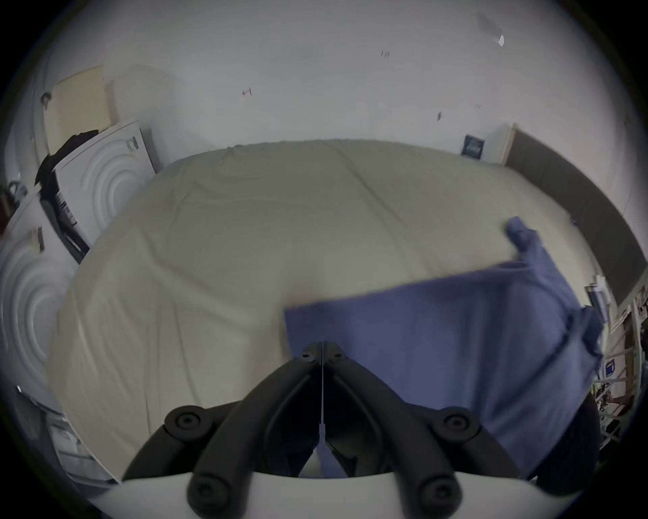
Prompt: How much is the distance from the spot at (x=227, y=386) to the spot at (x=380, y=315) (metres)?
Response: Roughly 0.184 metres

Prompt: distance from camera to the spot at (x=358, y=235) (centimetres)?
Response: Roughly 30.8 centimetres

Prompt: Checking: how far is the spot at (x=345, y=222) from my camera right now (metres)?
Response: Roughly 0.335 metres

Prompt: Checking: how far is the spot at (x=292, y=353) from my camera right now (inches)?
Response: Roughly 7.0 inches

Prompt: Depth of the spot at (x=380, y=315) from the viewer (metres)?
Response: Roughly 0.208 metres

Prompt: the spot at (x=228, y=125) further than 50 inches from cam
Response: No

